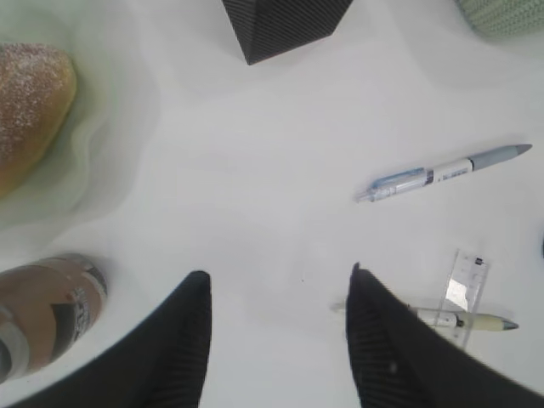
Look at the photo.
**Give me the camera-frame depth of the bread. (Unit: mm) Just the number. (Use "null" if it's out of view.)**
248

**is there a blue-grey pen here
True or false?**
true

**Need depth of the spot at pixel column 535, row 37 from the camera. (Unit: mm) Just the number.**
339

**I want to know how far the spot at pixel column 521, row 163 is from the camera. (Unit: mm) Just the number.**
335

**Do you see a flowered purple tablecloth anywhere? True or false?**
false

